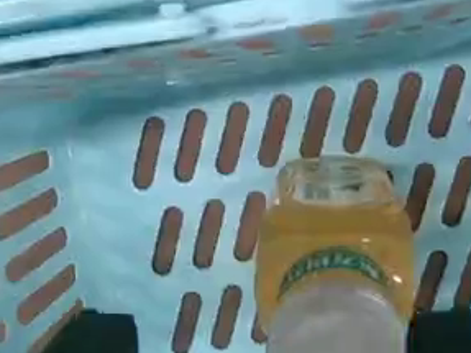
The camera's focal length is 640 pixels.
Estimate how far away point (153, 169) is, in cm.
32.4
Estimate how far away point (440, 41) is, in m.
0.313
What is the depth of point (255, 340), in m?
0.340
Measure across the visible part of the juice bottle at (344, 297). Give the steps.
Actual size ~ 5.6 cm
Endpoints: (256, 297), (414, 297)
Size in pixels = 414 - 256 = 158 px
